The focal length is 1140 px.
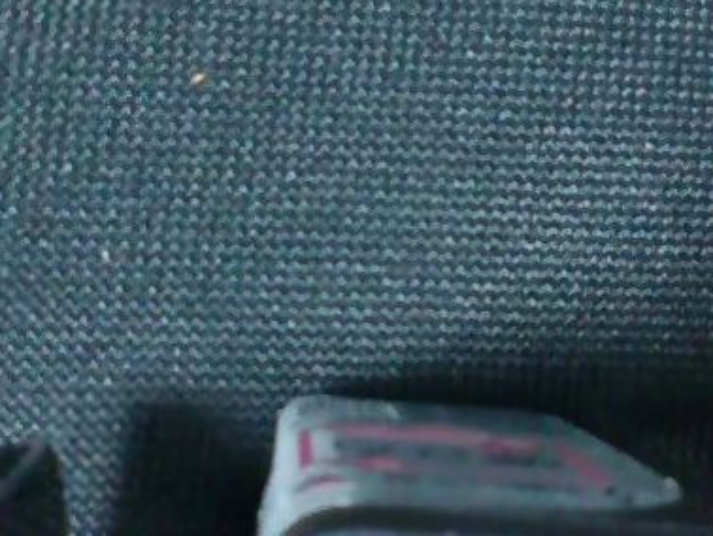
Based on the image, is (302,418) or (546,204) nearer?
(302,418)

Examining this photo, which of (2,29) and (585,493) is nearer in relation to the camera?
(585,493)

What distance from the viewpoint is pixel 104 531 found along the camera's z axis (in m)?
0.142

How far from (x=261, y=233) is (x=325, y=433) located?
40 mm

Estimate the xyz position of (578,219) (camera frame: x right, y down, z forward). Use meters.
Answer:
(0.028, -0.006, 0.145)

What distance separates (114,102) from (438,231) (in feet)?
0.141

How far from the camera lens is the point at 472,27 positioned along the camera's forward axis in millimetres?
144

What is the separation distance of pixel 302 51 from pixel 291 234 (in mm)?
23

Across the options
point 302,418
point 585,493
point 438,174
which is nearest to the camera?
point 585,493

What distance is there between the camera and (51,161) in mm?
142

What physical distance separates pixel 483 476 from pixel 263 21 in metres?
0.074

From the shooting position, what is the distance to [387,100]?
144mm

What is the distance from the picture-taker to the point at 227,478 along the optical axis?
14.3 cm

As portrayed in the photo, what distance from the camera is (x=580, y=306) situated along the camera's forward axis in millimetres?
145

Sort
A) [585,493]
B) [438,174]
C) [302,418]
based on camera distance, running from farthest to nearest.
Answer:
[438,174] → [302,418] → [585,493]

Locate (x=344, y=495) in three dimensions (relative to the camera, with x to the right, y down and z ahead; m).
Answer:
(-0.001, 0.016, 0.079)

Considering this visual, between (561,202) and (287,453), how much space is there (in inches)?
2.17

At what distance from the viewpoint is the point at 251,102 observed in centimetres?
14.3

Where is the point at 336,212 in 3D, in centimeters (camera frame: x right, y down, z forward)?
(-0.2, -0.7, 14.4)

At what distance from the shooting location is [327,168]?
5.65 inches

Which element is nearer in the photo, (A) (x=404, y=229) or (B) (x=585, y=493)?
(B) (x=585, y=493)

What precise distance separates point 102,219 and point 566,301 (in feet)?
0.193

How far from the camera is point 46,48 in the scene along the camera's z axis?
0.142m
